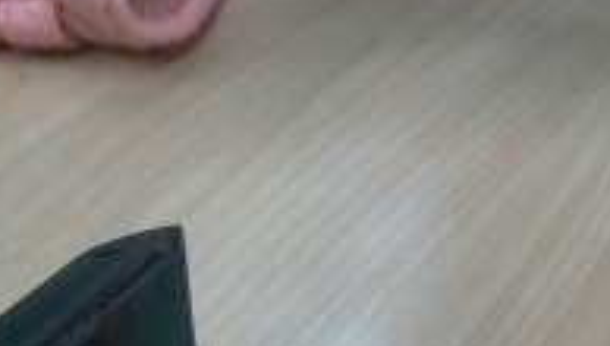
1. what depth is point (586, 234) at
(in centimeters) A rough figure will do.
Roughly 19cm.
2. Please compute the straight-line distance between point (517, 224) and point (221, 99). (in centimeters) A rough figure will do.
Roughly 11cm.
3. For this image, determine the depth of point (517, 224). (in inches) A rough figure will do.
Roughly 8in.
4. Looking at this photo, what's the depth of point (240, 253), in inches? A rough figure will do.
Roughly 8in.
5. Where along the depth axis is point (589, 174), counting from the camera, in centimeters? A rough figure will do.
Roughly 20cm.
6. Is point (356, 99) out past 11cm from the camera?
Yep.
